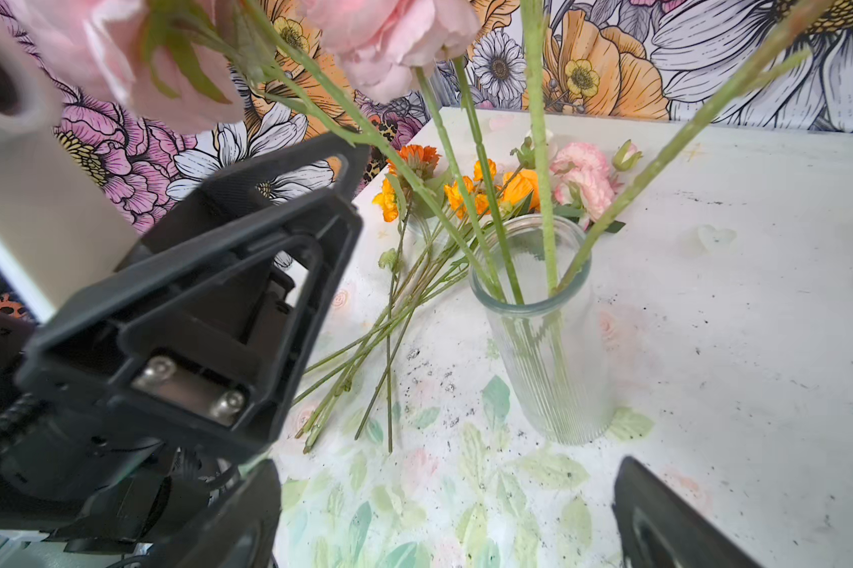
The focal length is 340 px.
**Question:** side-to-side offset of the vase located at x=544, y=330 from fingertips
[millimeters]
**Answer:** 55 mm to the right

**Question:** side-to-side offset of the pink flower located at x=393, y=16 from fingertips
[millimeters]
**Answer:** 19 mm to the left

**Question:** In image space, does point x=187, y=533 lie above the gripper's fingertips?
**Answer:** no

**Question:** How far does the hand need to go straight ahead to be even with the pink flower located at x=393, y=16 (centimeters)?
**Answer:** 10.0 cm

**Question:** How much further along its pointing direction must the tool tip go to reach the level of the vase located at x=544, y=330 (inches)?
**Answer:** 3.6 in

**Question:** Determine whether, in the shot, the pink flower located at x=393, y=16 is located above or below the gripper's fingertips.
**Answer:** above

